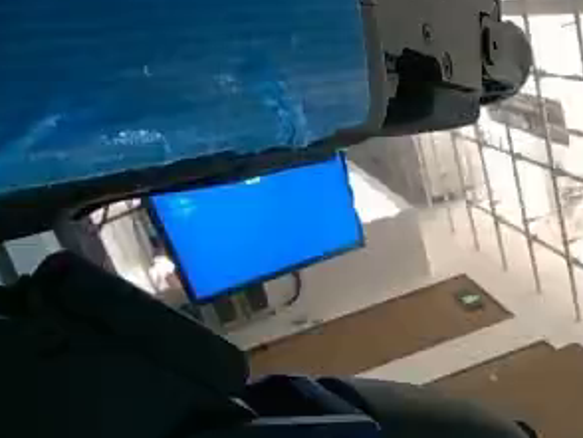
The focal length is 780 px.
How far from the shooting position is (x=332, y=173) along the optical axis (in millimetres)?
1409

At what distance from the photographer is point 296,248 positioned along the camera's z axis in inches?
56.92

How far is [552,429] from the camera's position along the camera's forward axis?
9.968 ft

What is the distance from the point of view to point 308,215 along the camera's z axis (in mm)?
1428

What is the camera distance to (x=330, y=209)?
4.702 feet

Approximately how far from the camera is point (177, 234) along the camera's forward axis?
1.379 metres
